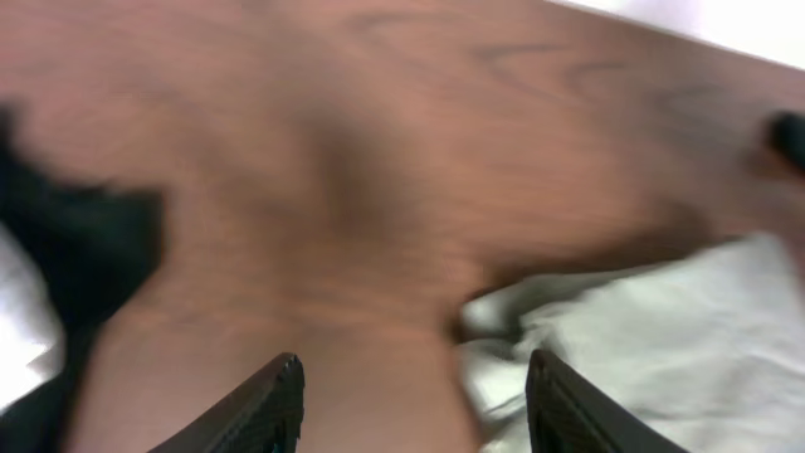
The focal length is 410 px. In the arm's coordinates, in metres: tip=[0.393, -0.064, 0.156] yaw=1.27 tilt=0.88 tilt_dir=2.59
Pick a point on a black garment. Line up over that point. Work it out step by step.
Black garment: at (88, 232)
Where the gripper would land: (325, 383)
Offset right in the picture ≈ -0.127 m
Offset up in the picture ≈ 0.069 m
Picture right, in the arm's axes = (cos(yaw), sin(yaw)) = (cos(1.27), sin(1.27)) = (0.296, 0.955)
Picture up, in the arm's axes = (-sin(yaw), cos(yaw)) = (-0.955, 0.296)
Move = offset right × picture right + offset up × picture up = -0.127 × (0.296, 0.955) + 0.069 × (-0.955, 0.296) = (-0.103, -0.101) m
Goal = tip + move = (0.393, -0.064) + (-0.103, -0.101) = (0.290, -0.165) m
Distance to move = √((-0.103)² + (-0.101)²) = 0.144 m
Lined up before moving (within 0.02 m)? 0.144 ≥ 0.02, so no
